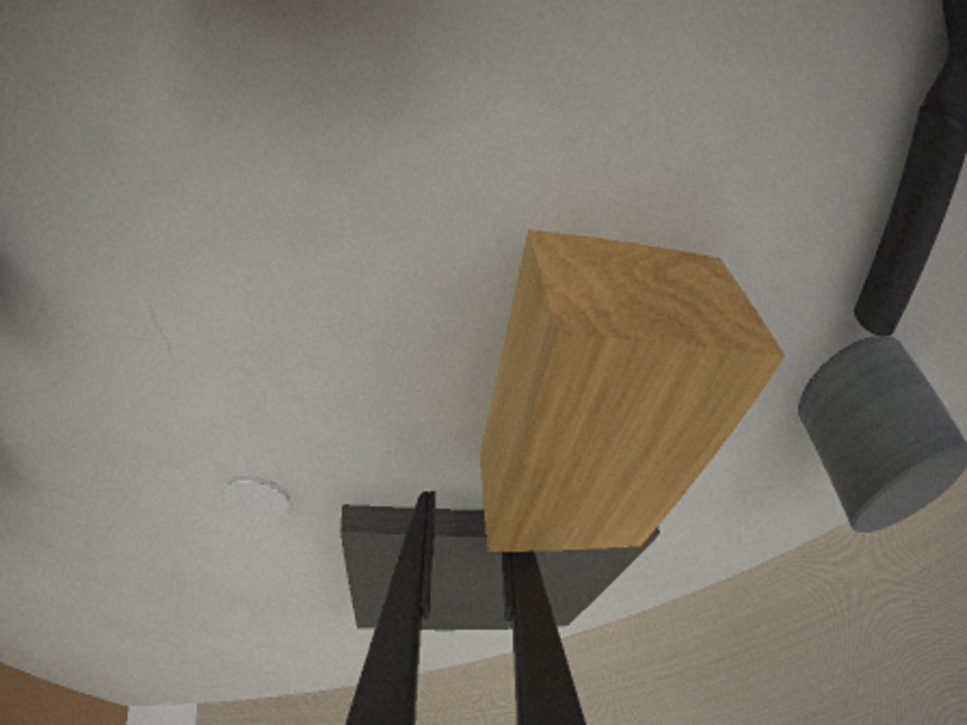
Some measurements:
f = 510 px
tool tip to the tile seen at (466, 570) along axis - 5 millimetres.
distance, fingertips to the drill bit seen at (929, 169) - 136 millimetres.
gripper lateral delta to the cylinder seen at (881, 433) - 99 millimetres right.
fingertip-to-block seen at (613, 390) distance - 72 millimetres.
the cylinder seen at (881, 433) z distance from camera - 95 millimetres.
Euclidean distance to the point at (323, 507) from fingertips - 48 millimetres.
